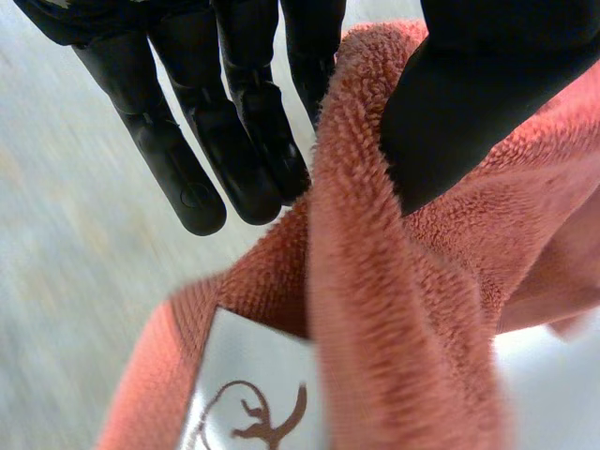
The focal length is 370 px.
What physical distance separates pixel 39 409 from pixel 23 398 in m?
0.024

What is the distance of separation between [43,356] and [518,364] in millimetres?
577

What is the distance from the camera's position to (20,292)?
47.7cm

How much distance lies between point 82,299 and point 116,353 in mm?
86

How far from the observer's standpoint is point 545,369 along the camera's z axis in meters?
0.379

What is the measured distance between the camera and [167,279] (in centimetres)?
50.4

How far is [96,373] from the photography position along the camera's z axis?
471mm

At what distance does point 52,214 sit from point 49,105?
16.2cm

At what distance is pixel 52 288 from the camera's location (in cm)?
48.3

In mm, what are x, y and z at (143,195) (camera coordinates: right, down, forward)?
(-223, -47, 521)

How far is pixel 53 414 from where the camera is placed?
1.498ft

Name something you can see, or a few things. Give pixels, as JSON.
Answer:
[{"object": "white label", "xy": [252, 395]}]

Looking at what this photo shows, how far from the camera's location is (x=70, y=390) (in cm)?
46.4

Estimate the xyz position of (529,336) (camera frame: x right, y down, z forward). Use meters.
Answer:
(0.280, 0.132, 0.447)

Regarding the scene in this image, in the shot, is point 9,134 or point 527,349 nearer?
point 527,349

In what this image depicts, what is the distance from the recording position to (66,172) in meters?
0.512
